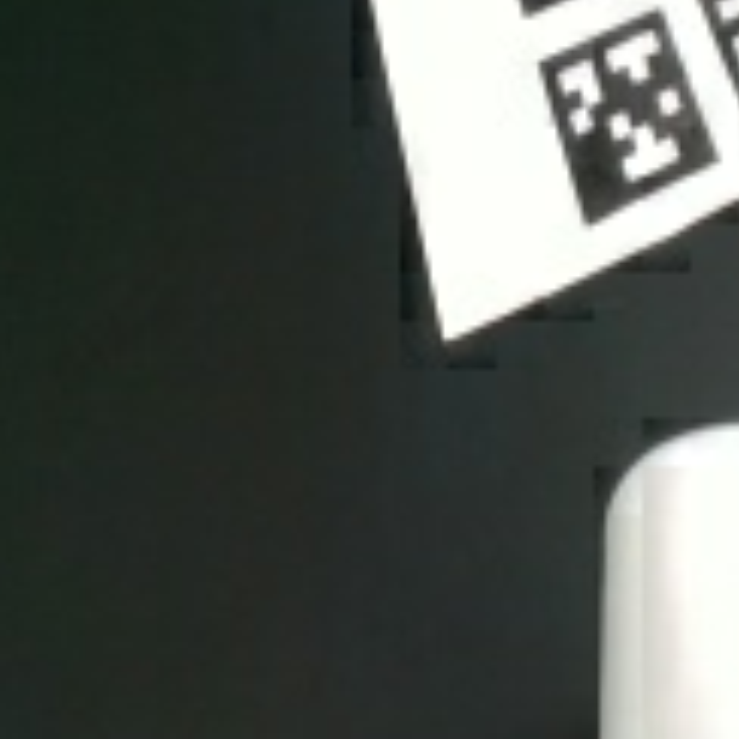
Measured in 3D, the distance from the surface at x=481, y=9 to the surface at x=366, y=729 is 16.7 centimeters.
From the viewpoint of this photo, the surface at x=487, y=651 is 25.9 centimeters away.
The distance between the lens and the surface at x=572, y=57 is 33.7 centimeters.
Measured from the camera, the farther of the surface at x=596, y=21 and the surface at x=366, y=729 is the surface at x=596, y=21.
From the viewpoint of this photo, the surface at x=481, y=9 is 35.2 centimeters away.
